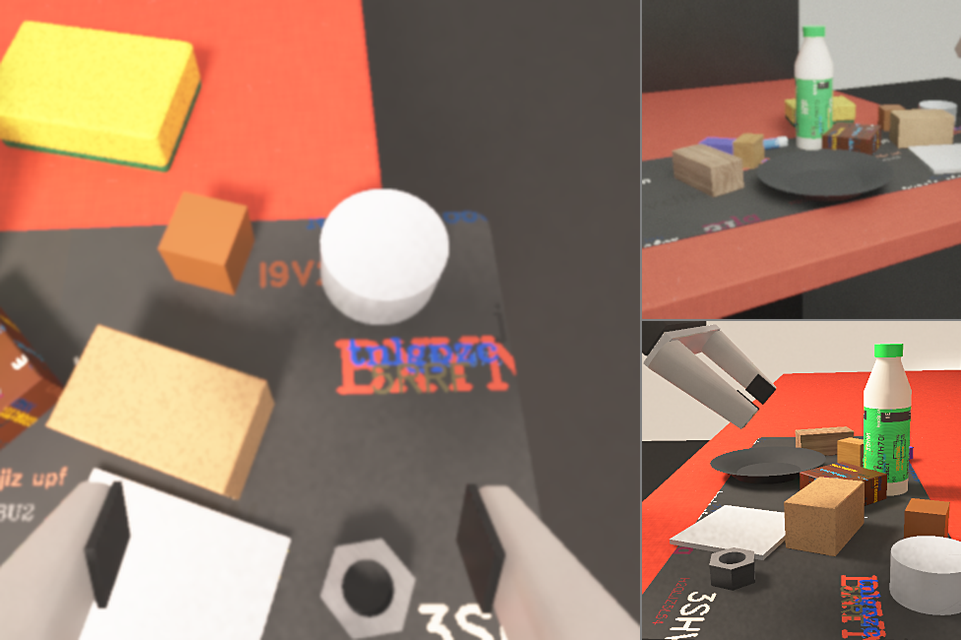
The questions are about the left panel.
- Is the cube @ [207, 242] further away from the camera than the nut @ [392, 603]?
A. Yes B. No
- A
- How far back from the lens is the tile @ [187, 574]?
A. 139 millimeters B. 222 millimeters C. 566 millimeters D. 355 millimeters
- B
- What's nearer the camera in this picture, the sponge @ [93, 95] or the point at [555, 45]?
A. the point at [555, 45] B. the sponge @ [93, 95]
- B
- If I'm looking through this camera, how far away is the point at [594, 289]?
A. 1271 millimeters B. 2711 millimeters
- A
